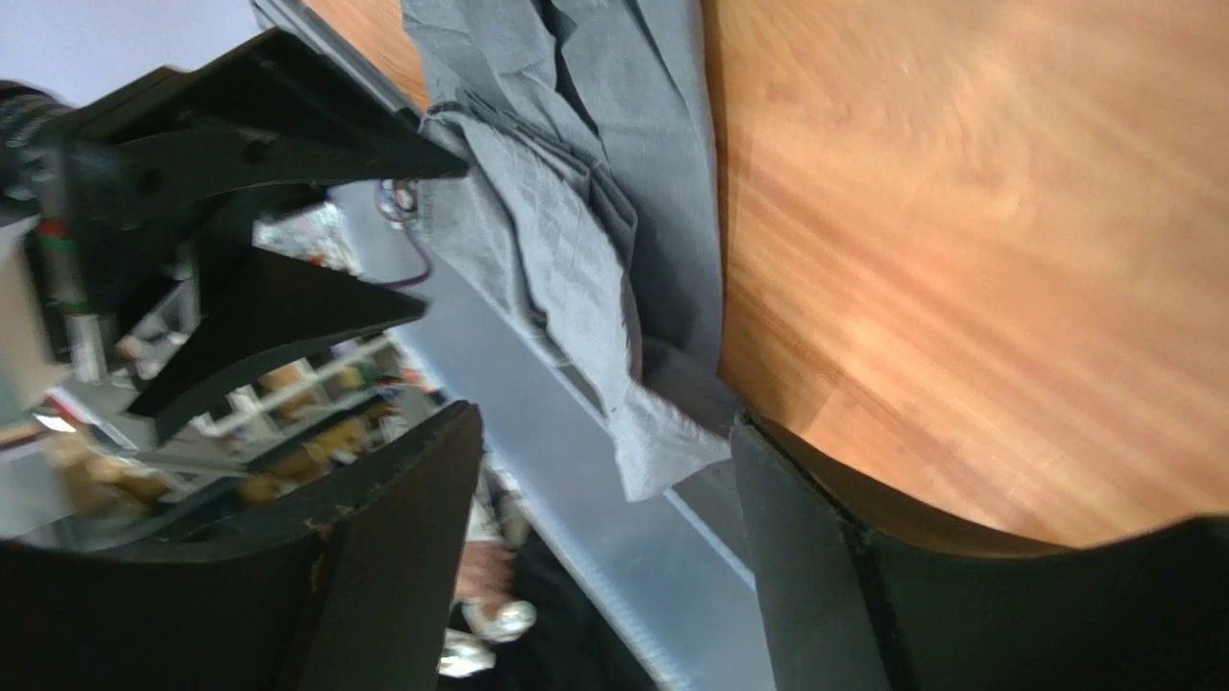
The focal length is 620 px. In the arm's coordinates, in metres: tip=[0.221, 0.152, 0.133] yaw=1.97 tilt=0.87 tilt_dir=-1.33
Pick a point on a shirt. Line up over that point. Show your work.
Shirt: pixel (577, 246)
Spot straight below the gripper: (885, 227)
Error right in the picture: about -0.144 m
Error up in the picture: about -0.072 m
Picture right, in the arm's axes = (cos(yaw), sin(yaw)) = (cos(1.97), sin(1.97)) = (-0.389, 0.921)
Picture up, in the arm's axes = (-sin(yaw), cos(yaw)) = (-0.921, -0.389)
Move = error right * picture right + error up * picture up = -0.144 * (-0.389, 0.921) + (-0.072) * (-0.921, -0.389) = (0.122, -0.105) m
Target = tip + move = (0.221, 0.152) + (0.122, -0.105) = (0.343, 0.047) m
Distance to move = sqrt(0.122^2 + (-0.105)^2) = 0.161 m
Lined up before the move (within 0.02 m)? 0.161 >= 0.02, so no
